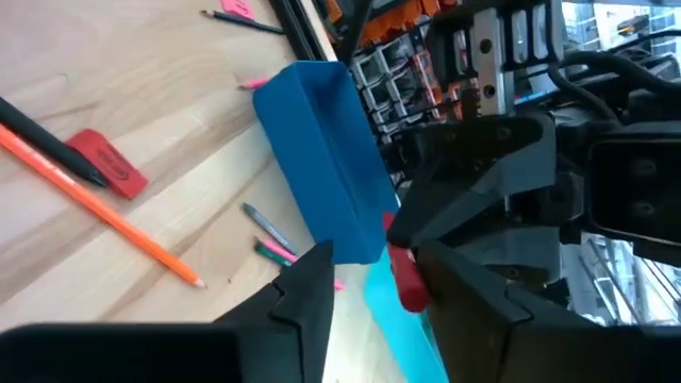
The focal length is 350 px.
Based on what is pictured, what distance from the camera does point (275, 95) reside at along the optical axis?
1.245 feet

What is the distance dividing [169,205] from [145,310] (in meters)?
0.076

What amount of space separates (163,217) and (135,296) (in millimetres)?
59

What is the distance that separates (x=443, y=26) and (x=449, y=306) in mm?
147

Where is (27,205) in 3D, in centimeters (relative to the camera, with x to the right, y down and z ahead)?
(-16.9, 0.6, 18.2)

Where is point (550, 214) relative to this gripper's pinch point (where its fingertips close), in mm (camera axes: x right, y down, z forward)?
(89, -9, 55)

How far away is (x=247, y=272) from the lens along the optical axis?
314mm

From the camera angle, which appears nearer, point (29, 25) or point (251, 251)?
point (29, 25)

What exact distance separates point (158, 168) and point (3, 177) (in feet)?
0.299

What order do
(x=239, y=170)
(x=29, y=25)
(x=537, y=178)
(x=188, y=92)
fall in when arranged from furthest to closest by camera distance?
(x=239, y=170) → (x=188, y=92) → (x=29, y=25) → (x=537, y=178)

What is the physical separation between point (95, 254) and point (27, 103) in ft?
0.309

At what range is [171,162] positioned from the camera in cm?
27.3

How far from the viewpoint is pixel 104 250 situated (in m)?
0.211

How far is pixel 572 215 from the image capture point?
0.160m

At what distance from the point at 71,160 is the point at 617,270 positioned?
482.5cm

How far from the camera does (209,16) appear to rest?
0.366 metres

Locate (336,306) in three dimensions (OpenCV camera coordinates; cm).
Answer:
(-0.8, 14.4, 43.7)

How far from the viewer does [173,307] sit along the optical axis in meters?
0.241

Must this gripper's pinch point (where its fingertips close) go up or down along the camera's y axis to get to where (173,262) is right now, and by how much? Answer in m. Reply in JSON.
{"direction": "down", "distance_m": 0.031}

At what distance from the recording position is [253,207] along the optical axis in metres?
0.344

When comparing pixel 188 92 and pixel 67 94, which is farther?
pixel 188 92

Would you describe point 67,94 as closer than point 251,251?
Yes

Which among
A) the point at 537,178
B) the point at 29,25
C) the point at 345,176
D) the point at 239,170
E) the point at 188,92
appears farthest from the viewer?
the point at 345,176

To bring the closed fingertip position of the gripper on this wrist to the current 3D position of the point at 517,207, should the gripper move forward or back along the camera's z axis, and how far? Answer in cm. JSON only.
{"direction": "forward", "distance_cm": 6.1}

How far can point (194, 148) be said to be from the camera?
0.979ft

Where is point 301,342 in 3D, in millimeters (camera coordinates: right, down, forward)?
(-7, 26, 60)

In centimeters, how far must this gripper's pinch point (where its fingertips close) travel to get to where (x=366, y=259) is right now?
31.2
